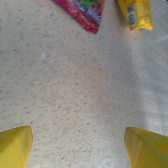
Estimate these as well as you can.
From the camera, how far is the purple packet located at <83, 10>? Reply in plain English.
Seen from the camera, the purple packet located at <83, 10> lies at a depth of 232 mm.

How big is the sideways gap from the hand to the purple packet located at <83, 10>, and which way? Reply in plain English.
The left/right gap between the gripper fingers and the purple packet located at <83, 10> measures 7 mm to the right.

